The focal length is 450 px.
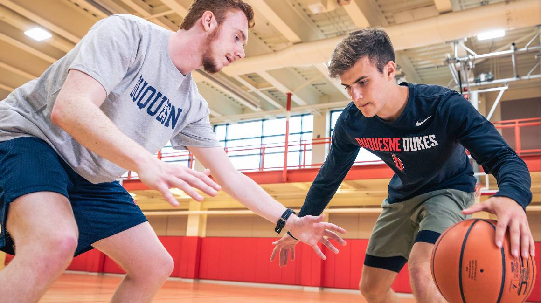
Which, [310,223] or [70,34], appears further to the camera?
[70,34]

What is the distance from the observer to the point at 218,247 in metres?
17.1

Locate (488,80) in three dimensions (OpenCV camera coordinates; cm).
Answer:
(647, -212, 1349)

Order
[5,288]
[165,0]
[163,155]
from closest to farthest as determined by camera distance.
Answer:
[5,288], [165,0], [163,155]

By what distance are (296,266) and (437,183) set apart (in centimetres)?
1288

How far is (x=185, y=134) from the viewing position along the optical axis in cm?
286

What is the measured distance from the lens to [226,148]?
16.5 m

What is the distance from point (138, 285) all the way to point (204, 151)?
91 cm

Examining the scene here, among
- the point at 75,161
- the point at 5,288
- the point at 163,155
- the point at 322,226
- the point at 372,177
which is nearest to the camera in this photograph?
the point at 5,288

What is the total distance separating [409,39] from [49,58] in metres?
9.94

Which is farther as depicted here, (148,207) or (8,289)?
(148,207)

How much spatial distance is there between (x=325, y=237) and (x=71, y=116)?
5.83 feet

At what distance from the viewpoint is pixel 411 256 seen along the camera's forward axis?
9.73ft

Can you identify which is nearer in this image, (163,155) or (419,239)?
(419,239)

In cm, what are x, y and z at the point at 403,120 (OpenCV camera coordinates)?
(89, -21, 303)

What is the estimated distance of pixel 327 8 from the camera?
1034 cm

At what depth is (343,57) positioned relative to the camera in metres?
3.04

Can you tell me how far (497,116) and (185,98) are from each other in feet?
51.5

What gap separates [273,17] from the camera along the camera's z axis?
1067cm

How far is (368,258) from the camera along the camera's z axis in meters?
3.50

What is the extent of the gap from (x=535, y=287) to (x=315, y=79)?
375 inches

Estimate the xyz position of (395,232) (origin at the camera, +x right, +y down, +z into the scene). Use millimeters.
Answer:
(943, 613, 3416)

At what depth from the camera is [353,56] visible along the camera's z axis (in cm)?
303
